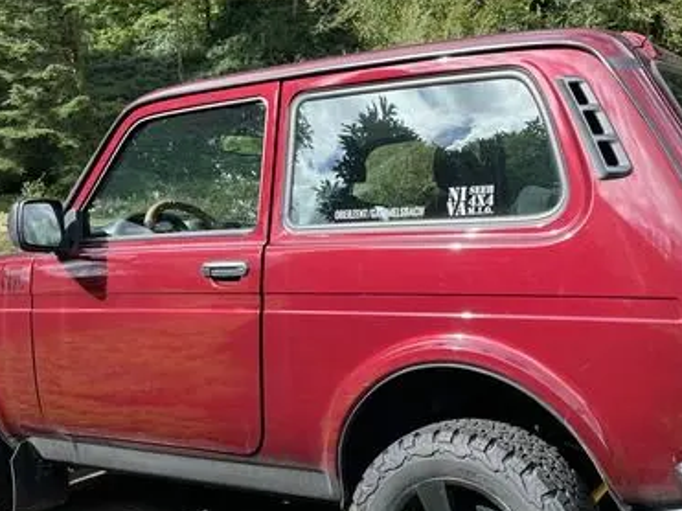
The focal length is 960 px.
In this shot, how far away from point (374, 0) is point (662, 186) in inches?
1310

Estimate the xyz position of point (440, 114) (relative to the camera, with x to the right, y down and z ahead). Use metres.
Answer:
(0.32, -0.45, 3.13)

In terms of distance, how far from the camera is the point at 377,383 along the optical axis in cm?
305

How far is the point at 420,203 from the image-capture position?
3114mm

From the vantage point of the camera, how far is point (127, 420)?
377 cm

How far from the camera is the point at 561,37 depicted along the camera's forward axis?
294cm

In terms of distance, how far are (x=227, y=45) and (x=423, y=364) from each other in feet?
143

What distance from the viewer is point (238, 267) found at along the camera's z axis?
11.1 ft

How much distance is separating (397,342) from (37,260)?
1.81 m

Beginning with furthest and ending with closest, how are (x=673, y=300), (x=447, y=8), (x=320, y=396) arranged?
(x=447, y=8) → (x=320, y=396) → (x=673, y=300)

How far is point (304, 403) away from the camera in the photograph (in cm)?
325

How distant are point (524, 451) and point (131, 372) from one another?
163 centimetres

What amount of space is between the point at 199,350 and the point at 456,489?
1.08m

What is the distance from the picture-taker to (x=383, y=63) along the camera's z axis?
3274mm

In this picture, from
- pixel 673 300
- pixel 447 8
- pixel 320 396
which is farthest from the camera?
pixel 447 8

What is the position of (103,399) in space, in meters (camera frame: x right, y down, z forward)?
(-0.93, 0.57, 3.83)

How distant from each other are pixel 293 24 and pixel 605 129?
1733 inches

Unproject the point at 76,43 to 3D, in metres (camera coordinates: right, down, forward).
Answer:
(-10.46, -8.38, 39.53)

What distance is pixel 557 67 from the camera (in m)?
2.91

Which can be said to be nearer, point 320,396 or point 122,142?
point 320,396

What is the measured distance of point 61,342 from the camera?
3.94 metres

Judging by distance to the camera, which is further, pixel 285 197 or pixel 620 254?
pixel 285 197

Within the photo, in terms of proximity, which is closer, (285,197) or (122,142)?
(285,197)
